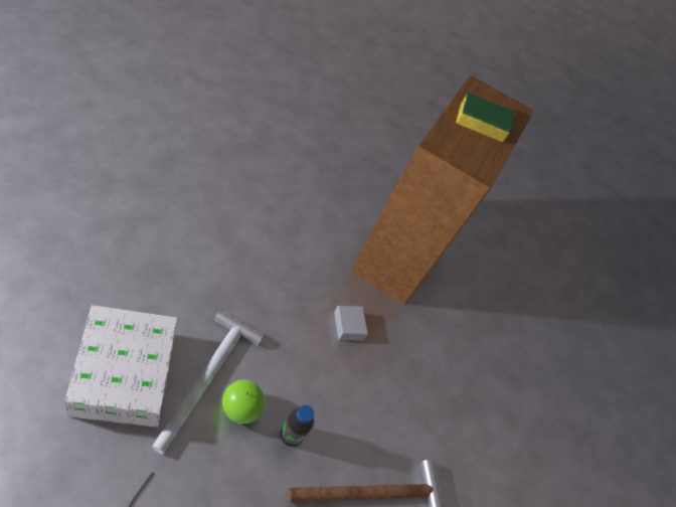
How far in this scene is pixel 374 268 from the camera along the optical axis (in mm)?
1423

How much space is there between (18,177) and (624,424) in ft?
4.95

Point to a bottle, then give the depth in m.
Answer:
[297, 426], 1.111 m

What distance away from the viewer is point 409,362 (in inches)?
53.94

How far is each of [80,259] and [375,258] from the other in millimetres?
656

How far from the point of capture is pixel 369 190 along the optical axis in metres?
1.64

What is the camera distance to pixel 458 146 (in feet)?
3.84

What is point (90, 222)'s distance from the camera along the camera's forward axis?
1.34 m

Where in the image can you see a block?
(350, 323)

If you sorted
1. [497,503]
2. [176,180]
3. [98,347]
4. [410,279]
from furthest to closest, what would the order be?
[176,180] > [410,279] > [497,503] > [98,347]

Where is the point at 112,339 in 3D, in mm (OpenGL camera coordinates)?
(-429, -164, -1122)

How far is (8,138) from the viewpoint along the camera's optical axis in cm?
140.9

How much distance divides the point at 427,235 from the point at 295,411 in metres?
0.45

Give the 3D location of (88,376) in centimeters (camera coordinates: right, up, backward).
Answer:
(-45.4, -22.4, -106.9)

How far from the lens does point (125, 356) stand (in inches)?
43.73

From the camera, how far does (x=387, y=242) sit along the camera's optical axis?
1.35 meters

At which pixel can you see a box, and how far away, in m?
(122, 367), 1.097 m

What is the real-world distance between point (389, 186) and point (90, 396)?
960mm

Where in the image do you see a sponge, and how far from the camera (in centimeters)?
(485, 117), 119.0 centimeters

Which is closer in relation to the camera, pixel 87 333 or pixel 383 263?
pixel 87 333

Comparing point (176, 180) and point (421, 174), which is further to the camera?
point (176, 180)
